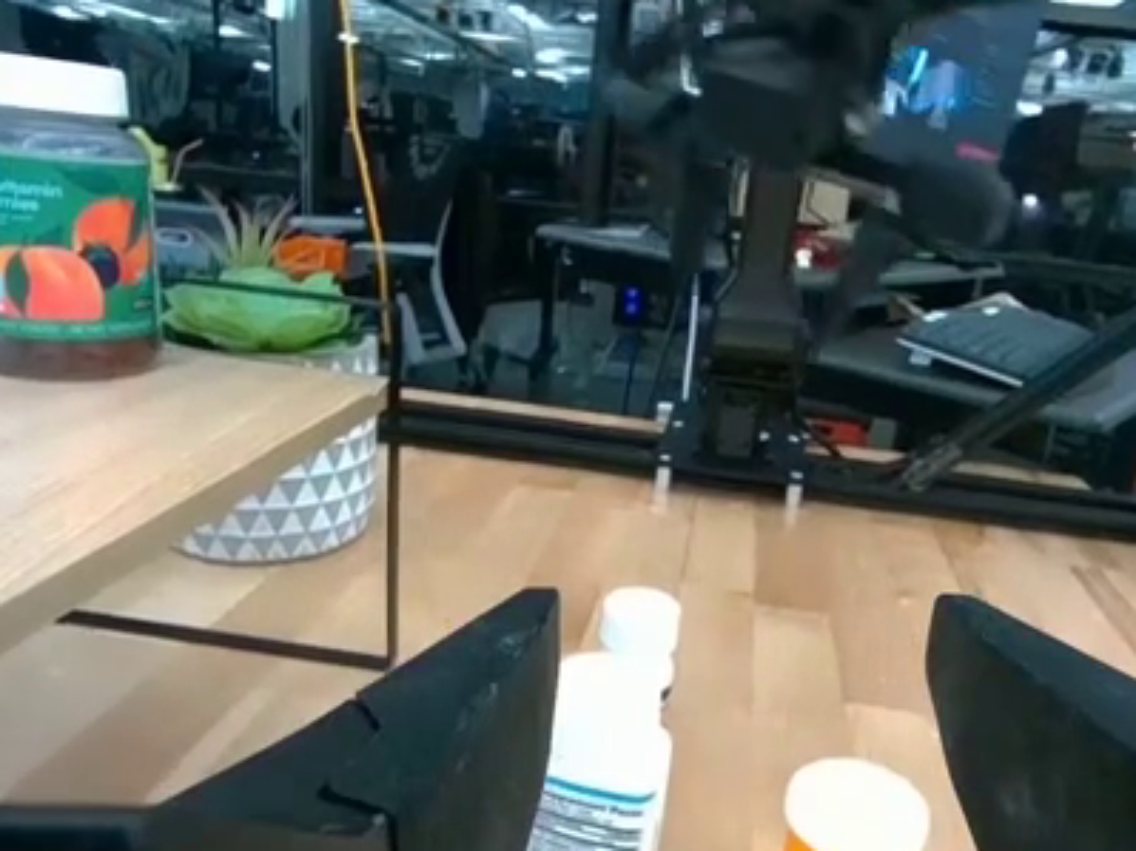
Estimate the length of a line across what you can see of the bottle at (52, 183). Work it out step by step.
Real size ≈ 11.4 cm
Edge pixels: (43, 61), (68, 376)
Size in pixels = √((68 - 43)² + (376 - 61)²) = 316 px
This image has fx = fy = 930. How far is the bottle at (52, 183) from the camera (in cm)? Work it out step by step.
Distance = focal length · real size / size in pixels = 930 · 11.4 / 316 = 33.6 cm
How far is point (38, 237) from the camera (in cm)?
33.3
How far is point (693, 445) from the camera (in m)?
0.771
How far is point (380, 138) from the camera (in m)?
3.131
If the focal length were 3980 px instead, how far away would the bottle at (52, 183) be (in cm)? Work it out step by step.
Distance = focal length · real size / size in pixels = 3980 · 11.4 / 316 = 143.6 cm
